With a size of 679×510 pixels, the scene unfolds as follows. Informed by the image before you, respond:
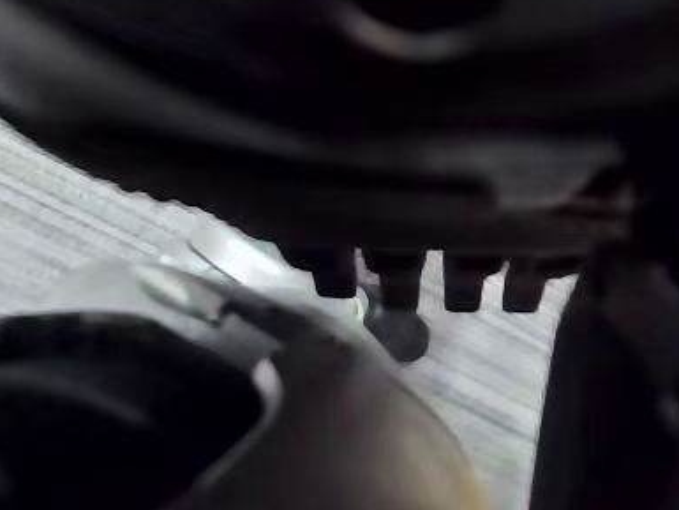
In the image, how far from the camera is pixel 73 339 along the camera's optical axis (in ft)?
0.272

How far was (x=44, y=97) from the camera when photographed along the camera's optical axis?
0.062 metres

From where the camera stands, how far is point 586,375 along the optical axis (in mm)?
52

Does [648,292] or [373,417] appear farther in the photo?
[373,417]

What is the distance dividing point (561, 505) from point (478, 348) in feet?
1.718

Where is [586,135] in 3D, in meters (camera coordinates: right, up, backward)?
(0.024, 0.012, -0.050)

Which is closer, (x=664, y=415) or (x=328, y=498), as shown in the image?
(x=664, y=415)

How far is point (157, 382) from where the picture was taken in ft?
0.231

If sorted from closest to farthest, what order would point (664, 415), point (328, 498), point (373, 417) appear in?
point (664, 415) < point (328, 498) < point (373, 417)

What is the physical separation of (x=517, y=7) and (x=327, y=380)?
0.221 ft

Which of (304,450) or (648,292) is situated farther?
(304,450)

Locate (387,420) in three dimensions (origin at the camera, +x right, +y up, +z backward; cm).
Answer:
(0.8, -3.0, -9.4)

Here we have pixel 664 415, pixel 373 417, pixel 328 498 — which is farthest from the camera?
pixel 373 417

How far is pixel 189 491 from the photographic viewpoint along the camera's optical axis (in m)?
0.062

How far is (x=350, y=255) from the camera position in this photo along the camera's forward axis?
10.5cm

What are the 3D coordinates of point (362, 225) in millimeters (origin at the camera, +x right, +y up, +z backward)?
(3, 4, -69)

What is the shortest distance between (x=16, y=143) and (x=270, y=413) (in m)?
0.612

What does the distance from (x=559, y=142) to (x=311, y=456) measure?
0.171 feet

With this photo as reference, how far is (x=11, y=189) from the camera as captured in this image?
601mm

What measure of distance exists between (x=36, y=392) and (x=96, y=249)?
590 mm

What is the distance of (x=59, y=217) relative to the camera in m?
0.607

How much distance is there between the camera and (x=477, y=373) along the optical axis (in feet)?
1.824

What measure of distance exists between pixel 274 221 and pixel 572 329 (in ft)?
0.133
